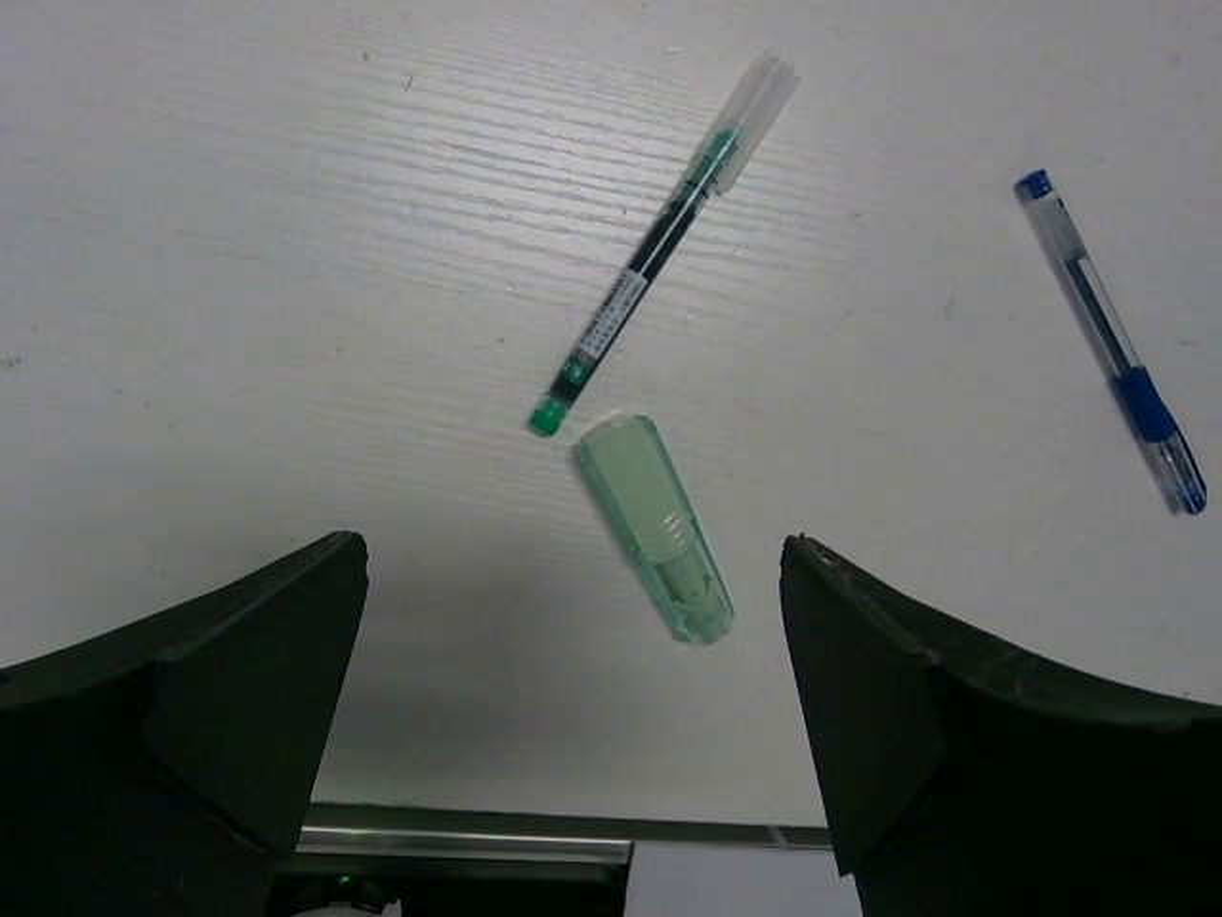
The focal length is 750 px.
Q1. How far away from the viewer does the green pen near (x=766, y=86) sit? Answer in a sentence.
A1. The green pen near (x=766, y=86) lies at roughly 0.242 metres from the camera.

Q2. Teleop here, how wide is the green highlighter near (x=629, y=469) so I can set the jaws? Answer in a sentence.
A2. The true width of the green highlighter near (x=629, y=469) is 0.025 metres.

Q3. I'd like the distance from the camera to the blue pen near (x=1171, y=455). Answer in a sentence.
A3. Along the camera's viewing axis, the blue pen near (x=1171, y=455) is 0.285 metres out.

